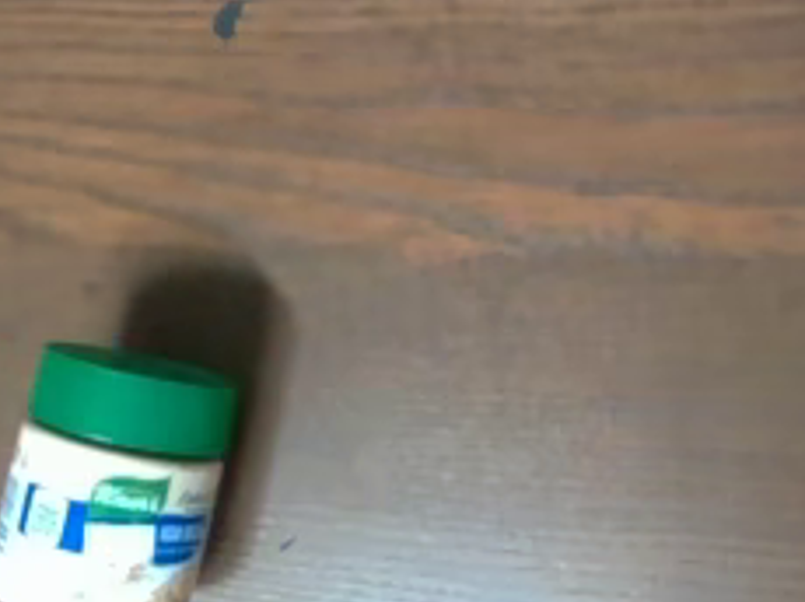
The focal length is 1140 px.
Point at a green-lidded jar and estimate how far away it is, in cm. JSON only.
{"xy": [131, 414], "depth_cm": 35.0}
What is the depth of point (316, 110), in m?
0.405
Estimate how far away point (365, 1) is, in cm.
40.3
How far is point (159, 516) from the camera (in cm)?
35.3
